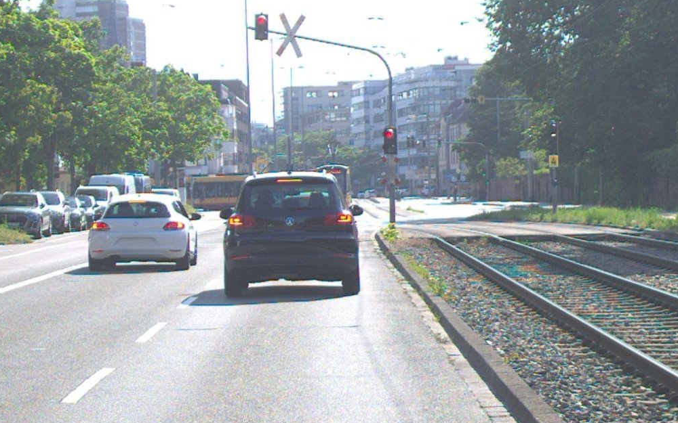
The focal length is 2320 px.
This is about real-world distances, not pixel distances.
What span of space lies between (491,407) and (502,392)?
916mm

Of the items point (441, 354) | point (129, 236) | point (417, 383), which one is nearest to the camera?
point (417, 383)

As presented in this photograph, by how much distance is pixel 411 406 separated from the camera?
14702 millimetres

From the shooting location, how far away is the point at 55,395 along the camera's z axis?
1578 centimetres

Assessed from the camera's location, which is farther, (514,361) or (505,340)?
(505,340)

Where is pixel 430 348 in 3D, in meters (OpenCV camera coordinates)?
(0.77, 1.16, 19.61)

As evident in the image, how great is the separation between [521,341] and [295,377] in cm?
341

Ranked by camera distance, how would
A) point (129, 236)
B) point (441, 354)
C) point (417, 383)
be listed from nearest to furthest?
point (417, 383) → point (441, 354) → point (129, 236)

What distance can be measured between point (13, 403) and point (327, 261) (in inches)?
602

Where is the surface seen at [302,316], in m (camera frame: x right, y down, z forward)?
(-0.37, 1.08, 23.89)

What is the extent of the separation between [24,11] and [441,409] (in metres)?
65.2

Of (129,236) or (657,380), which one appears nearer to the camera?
(657,380)

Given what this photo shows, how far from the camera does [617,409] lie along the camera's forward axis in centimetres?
1416

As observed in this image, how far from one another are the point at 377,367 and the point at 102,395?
9.01ft

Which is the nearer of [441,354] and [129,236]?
[441,354]

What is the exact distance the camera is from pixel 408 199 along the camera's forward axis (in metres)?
65.4

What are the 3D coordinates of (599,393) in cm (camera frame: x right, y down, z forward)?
(167, 117, 1495)

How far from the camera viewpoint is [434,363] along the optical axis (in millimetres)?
18130

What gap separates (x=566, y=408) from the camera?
538 inches

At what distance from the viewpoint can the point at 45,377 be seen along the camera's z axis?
55.5 feet

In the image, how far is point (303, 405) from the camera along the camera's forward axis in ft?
49.4

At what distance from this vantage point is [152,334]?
21.5 m

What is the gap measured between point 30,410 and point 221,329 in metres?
7.45
